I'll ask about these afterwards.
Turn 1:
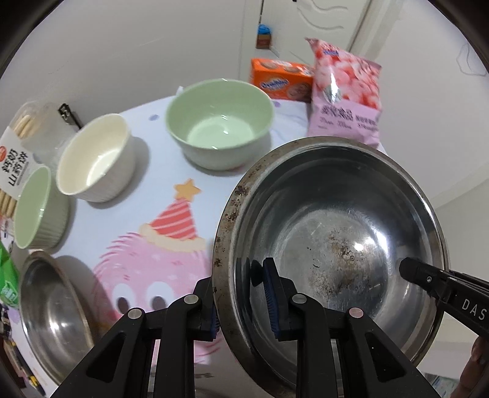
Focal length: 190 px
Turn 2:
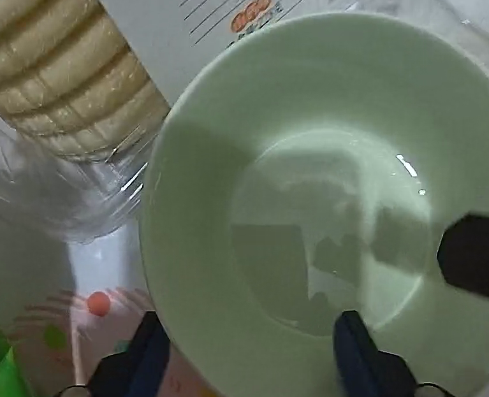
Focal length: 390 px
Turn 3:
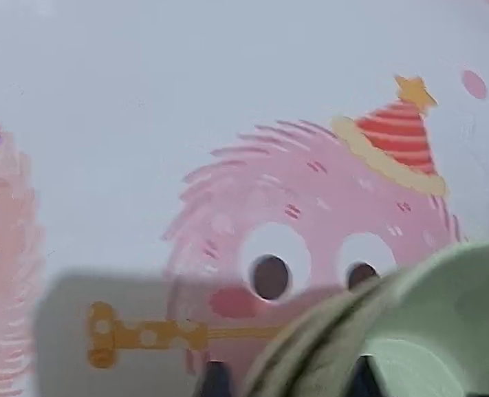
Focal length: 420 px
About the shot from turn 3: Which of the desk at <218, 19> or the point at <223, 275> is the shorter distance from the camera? the point at <223, 275>
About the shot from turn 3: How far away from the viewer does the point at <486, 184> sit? around 236 millimeters
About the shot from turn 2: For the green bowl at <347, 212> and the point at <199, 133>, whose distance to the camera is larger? the green bowl at <347, 212>
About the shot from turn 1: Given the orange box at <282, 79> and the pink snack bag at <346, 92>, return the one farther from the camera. the orange box
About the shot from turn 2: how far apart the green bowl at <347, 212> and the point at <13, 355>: around 129 millimeters
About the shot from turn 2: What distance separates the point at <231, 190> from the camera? around 139 millimeters
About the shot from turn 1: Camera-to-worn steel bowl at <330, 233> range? around 148 millimeters
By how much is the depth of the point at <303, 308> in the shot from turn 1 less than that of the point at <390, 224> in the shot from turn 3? 139 millimeters
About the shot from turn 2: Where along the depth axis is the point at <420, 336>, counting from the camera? around 120 millimeters
